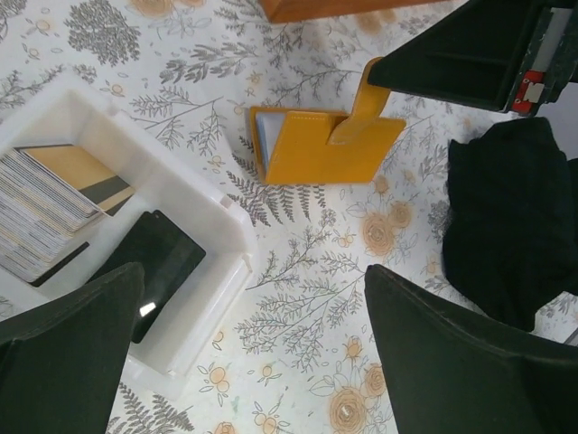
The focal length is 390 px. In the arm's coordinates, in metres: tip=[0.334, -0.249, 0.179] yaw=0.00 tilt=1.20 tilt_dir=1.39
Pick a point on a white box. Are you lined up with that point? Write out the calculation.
White box: pixel (68, 115)
Spot straight below the gripper: (166, 300)
Error right in the image ≈ -0.079 m
Error up in the image ≈ 0.104 m
Image right, in the arm's axes = (cos(yaw), sin(yaw)) = (cos(0.00), sin(0.00)) = (1.000, 0.000)
Image up, in the arm's axes = (-sin(yaw), cos(yaw)) = (0.000, 1.000)
Move = error right × image right + error up × image up = -0.079 × (1.000, 0.000) + 0.104 × (0.000, 1.000) = (-0.079, 0.104) m
Target = tip + move = (0.334, -0.249) + (-0.079, 0.104) = (0.255, -0.145) m
Distance to move = √((-0.079)² + 0.104²) = 0.131 m
Lined up (within 0.02 m)? 0.131 ≥ 0.02, so no
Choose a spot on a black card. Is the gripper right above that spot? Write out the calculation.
Black card: pixel (155, 244)
Spot straight below the gripper: (166, 300)
Error right in the image ≈ -0.011 m
Error up in the image ≈ 0.042 m
Image right, in the arm's axes = (cos(yaw), sin(yaw)) = (cos(0.00), sin(0.00)) = (1.000, 0.000)
Image up, in the arm's axes = (-sin(yaw), cos(yaw)) = (0.000, 1.000)
Move = error right × image right + error up × image up = -0.011 × (1.000, 0.000) + 0.042 × (0.000, 1.000) = (-0.011, 0.042) m
Target = tip + move = (0.334, -0.249) + (-0.011, 0.042) = (0.323, -0.207) m
Distance to move = √((-0.011)² + 0.042²) = 0.043 m
Lined up (within 0.02 m)? 0.043 ≥ 0.02, so no
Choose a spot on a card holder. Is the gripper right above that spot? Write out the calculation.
Card holder: pixel (333, 144)
Spot straight below the gripper: (166, 300)
Error right in the image ≈ 0.107 m
Error up in the image ≈ 0.119 m
Image right, in the arm's axes = (cos(yaw), sin(yaw)) = (cos(0.00), sin(0.00)) = (1.000, 0.000)
Image up, in the arm's axes = (-sin(yaw), cos(yaw)) = (0.000, 1.000)
Move = error right × image right + error up × image up = 0.107 × (1.000, 0.000) + 0.119 × (0.000, 1.000) = (0.107, 0.119) m
Target = tip + move = (0.334, -0.249) + (0.107, 0.119) = (0.441, -0.130) m
Distance to move = √(0.107² + 0.119²) = 0.160 m
Lined up (within 0.02 m)? 0.160 ≥ 0.02, so no
